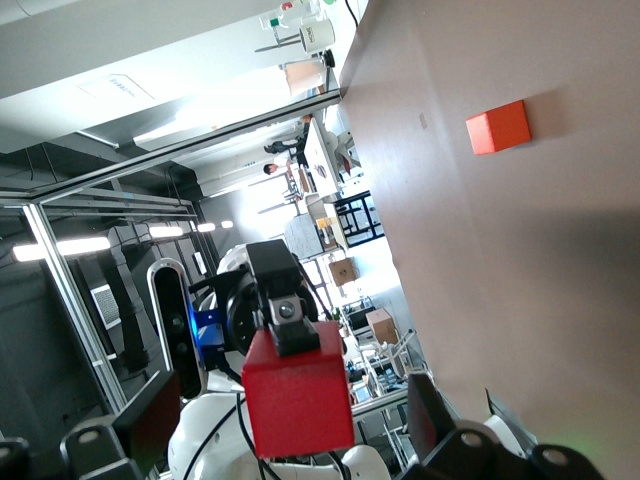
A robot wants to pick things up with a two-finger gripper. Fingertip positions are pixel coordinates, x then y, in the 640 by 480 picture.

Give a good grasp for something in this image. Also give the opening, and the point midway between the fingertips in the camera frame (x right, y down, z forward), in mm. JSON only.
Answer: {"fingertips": [[494, 99], [507, 155]], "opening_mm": 71, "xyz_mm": [223, -142, 481]}

